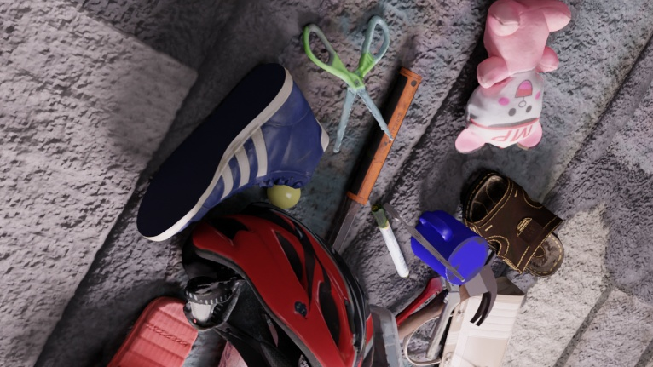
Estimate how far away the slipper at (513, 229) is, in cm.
122.1
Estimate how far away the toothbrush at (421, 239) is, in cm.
102.6
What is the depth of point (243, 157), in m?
0.828
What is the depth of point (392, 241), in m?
1.104
